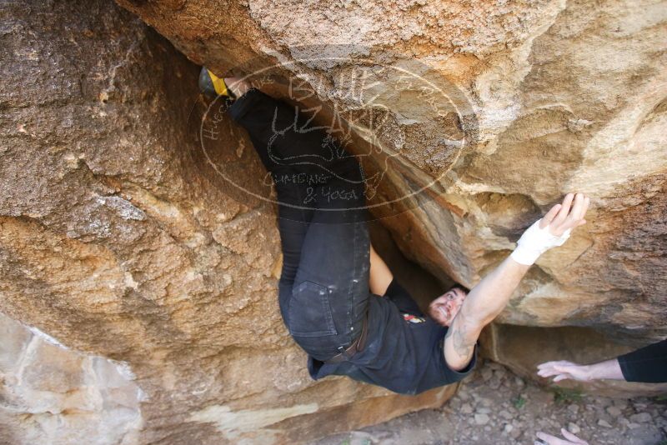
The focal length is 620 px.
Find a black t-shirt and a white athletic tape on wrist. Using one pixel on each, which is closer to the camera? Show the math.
Black t-shirt: at (398, 349), depth ≈ 204.8 cm
White athletic tape on wrist: at (536, 243), depth ≈ 159.6 cm
Depths: 159.6 < 204.8
Closer to the camera: white athletic tape on wrist
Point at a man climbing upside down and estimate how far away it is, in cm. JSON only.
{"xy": [349, 266], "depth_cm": 189.9}
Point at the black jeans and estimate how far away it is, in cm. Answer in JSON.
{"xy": [314, 224], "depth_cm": 188.5}
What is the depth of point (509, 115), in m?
1.395
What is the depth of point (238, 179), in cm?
183.1
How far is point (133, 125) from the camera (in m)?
1.547
